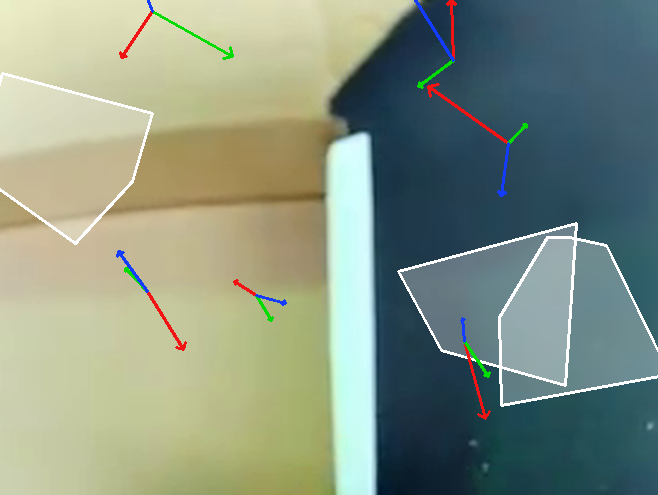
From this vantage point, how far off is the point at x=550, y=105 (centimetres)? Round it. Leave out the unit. 11
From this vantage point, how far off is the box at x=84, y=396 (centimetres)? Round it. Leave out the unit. 10
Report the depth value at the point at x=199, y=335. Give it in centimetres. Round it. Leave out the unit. 10
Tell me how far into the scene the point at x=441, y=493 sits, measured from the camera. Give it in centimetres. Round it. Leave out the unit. 10
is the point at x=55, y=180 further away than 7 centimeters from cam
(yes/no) yes
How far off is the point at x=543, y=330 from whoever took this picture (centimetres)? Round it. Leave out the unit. 10
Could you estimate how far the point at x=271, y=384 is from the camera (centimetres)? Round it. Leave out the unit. 10
